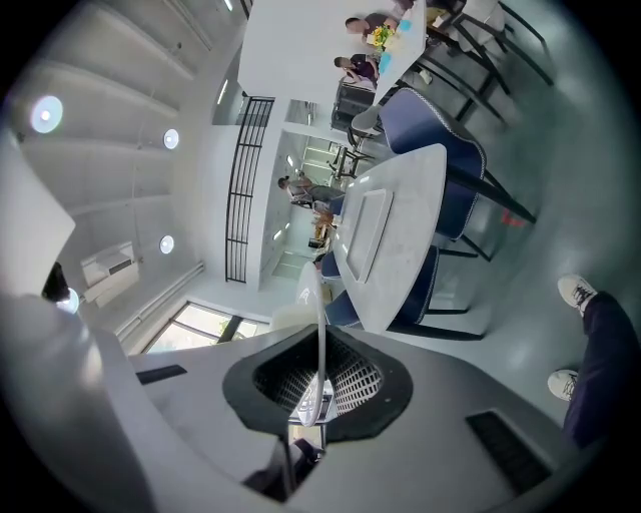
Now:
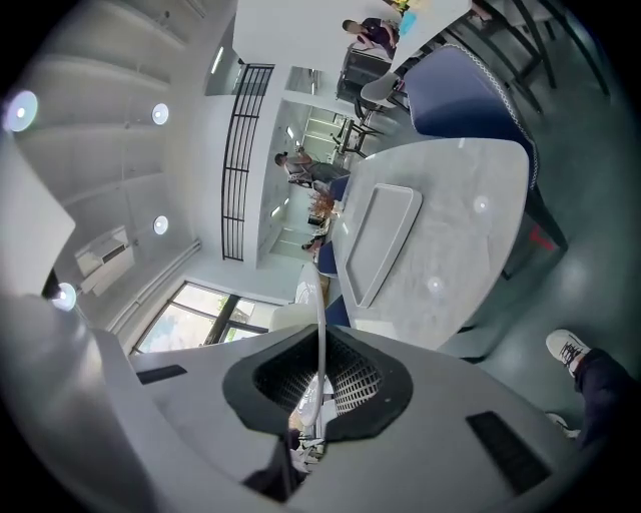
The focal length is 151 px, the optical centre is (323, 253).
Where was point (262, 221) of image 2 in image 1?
[265, 244]
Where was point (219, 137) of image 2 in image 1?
[225, 164]
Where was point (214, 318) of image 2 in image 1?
[216, 338]
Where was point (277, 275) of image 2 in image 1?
[280, 296]
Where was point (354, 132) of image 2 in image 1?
[348, 158]
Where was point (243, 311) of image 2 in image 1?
[245, 334]
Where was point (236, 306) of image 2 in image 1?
[238, 328]
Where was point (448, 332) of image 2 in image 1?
[418, 265]
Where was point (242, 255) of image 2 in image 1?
[245, 277]
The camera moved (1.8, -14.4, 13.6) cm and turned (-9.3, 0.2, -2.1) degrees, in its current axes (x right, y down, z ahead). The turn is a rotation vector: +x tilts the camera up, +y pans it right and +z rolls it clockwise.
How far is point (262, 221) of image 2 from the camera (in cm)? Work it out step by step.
In image 1: (265, 244)
Lens distortion: small
Corrected for the turn = (265, 244) rotated by (9.3, -0.2, 2.1) degrees = (264, 217)
Disparity in y = 217 − 221 = -4 px, too small to triangulate
Estimated depth ≈ 481.9 cm
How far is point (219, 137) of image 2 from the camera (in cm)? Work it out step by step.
In image 1: (225, 164)
Lens distortion: too large to triangulate
Estimated depth ≈ 301.8 cm
